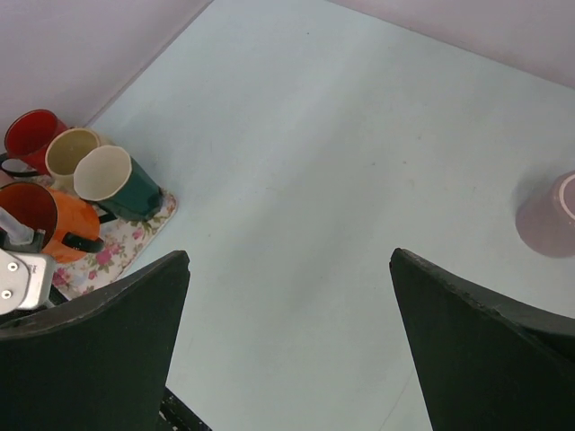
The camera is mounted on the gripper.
From the camera's view, the orange mug located at 68,220 is located, with respect to the hand, on the left.
Direction to move the gripper sideways, away from the green mug located at 110,180: right.
